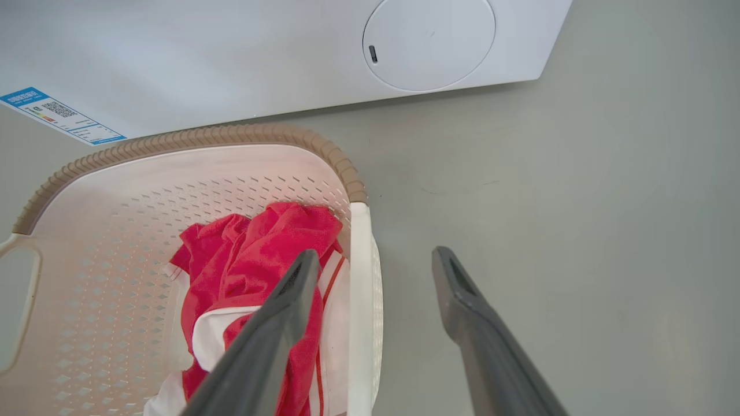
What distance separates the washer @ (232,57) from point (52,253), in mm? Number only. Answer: 238
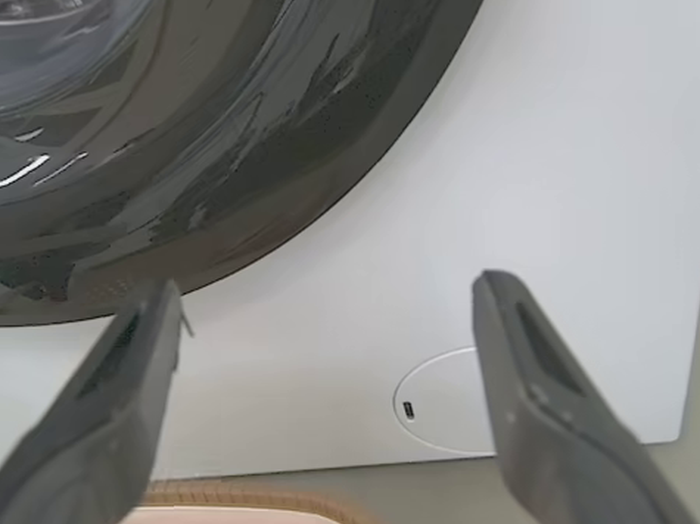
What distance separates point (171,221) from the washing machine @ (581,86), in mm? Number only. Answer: 181
